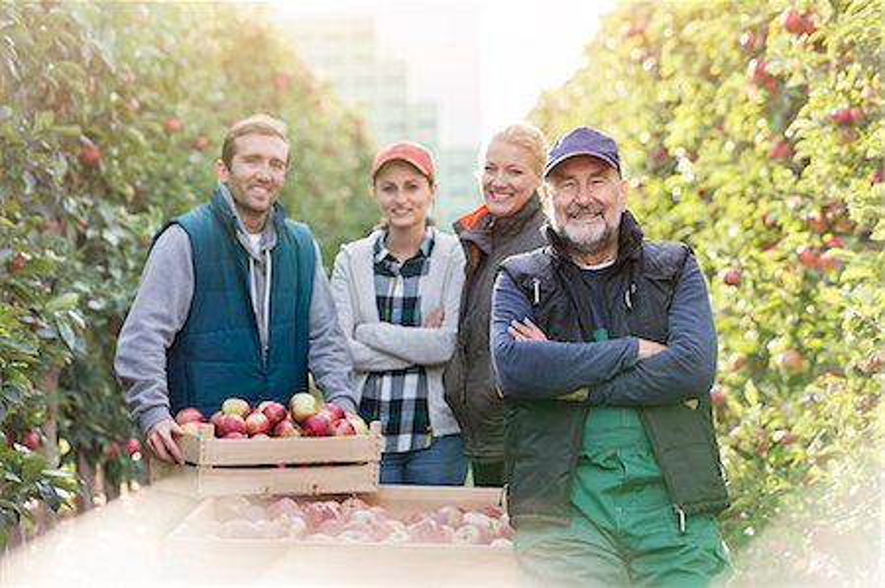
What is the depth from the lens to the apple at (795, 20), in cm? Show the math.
Opposite edges: (793, 9), (793, 35)
True size across the line of sight: about 9.8 cm
Apparent size = 35 - 9 = 26 px
Focal length: about 1790 px
Distance from the camera = focal length * true size / apparent size = 1790 * 9.8 / 26 = 674.7 cm
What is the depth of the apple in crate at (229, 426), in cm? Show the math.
Opposite edges: (213, 424), (245, 424)
True size across the line of sight: about 9.7 cm
Apparent size = 245 - 213 = 32 px
Distance from the camera = focal length * true size / apparent size = 1790 * 9.7 / 32 = 542.6 cm
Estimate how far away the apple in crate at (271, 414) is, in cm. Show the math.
Opposite edges: (265, 401), (282, 421)
True size across the line of sight: about 8.1 cm
Apparent size = sqrt((282 - 265)^2 + (421 - 401)^2) = 26 px
Distance from the camera = focal length * true size / apparent size = 1790 * 8.1 / 26 = 557.7 cm
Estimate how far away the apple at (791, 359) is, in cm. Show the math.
Opposite edges: (778, 361), (804, 361)
True size across the line of sight: about 10.4 cm
Apparent size = 804 - 778 = 26 px
Distance from the camera = focal length * true size / apparent size = 1790 * 10.4 / 26 = 716.0 cm
